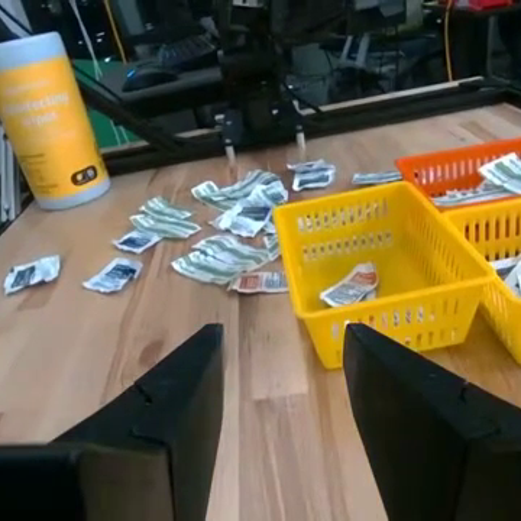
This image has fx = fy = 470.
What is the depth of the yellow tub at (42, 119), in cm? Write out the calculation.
Real span ~ 21.2 cm
Edges: (14, 39), (73, 206)
Span in the image = sqrt((73 - 14)**2 + (206 - 39)**2) = 177 px
Distance from the camera = focal length * real span / span in the image = 470 * 21.2 / 177 = 56.3 cm
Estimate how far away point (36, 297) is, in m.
0.448
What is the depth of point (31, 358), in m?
0.368
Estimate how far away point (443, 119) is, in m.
0.685
